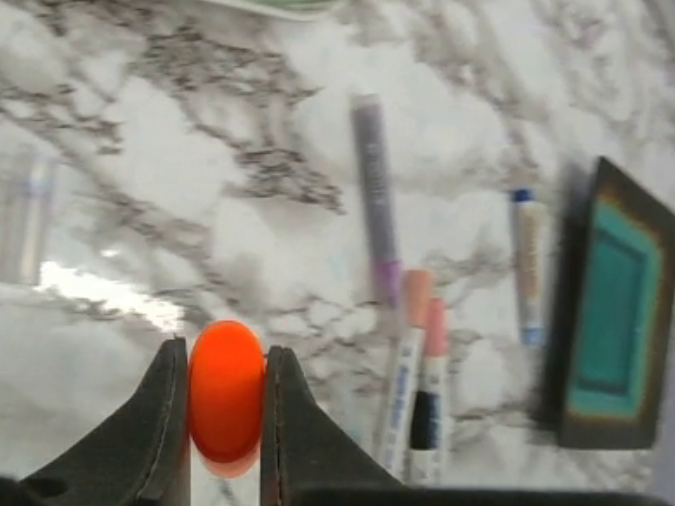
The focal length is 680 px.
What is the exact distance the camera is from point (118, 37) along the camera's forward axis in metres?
0.23

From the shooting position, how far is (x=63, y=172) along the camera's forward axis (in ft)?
0.70

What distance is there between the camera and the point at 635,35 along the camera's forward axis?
24.19 inches

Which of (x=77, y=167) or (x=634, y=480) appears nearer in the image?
(x=77, y=167)

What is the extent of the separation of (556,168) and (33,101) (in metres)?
0.39

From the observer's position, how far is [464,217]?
1.336ft

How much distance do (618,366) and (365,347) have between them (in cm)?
33.2

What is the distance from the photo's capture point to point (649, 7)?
0.64m

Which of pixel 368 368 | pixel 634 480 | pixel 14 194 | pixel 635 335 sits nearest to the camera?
pixel 14 194

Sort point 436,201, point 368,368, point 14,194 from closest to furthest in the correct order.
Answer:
point 14,194, point 368,368, point 436,201

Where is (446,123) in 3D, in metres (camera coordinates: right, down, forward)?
(0.060, -0.072, 0.390)

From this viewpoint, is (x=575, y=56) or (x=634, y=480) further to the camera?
(x=634, y=480)

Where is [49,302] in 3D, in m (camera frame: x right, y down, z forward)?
(-0.094, 0.016, 0.212)

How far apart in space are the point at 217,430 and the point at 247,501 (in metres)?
0.18

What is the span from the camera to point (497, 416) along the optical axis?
1.477 feet

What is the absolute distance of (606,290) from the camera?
0.56 m

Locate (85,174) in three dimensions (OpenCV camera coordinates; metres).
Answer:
(-0.084, -0.026, 0.221)

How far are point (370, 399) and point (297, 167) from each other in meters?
0.13

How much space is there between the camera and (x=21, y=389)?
0.20 metres

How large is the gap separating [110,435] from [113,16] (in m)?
0.18

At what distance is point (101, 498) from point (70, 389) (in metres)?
0.17

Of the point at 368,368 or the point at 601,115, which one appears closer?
the point at 368,368

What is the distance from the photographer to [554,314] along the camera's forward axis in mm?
506
